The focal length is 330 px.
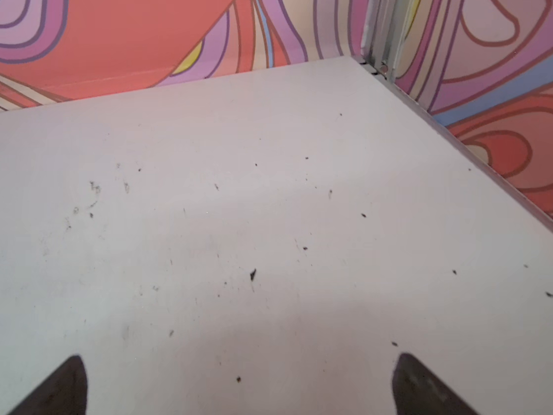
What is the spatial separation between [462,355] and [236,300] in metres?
0.118

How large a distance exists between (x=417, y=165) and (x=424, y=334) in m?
0.136

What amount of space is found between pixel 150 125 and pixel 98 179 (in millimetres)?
80

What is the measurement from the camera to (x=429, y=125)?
318 mm

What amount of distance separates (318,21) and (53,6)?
1.013ft

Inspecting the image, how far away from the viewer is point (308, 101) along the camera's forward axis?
1.139ft

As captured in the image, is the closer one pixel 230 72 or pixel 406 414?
pixel 406 414

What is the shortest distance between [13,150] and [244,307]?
0.272m

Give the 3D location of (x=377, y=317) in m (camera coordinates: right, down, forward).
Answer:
(0.053, 0.056, 0.197)

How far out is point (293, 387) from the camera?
17.1 cm

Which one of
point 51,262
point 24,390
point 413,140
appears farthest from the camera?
point 413,140

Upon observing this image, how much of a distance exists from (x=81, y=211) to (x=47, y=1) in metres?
0.241

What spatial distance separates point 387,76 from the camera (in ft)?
1.529

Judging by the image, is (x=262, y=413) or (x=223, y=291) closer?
(x=262, y=413)

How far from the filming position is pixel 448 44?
0.371 meters

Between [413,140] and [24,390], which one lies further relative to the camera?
[413,140]

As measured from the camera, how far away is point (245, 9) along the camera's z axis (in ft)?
1.252

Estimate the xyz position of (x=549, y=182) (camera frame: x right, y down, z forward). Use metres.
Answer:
(0.225, -0.021, 0.309)

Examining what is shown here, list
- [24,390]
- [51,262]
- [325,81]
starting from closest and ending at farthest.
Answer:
[24,390]
[51,262]
[325,81]

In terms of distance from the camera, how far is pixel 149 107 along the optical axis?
1.112 feet

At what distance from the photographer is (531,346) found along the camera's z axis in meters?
0.190

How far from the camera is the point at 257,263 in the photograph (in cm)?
21.6

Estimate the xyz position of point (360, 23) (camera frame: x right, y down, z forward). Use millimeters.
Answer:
(107, -228, 438)
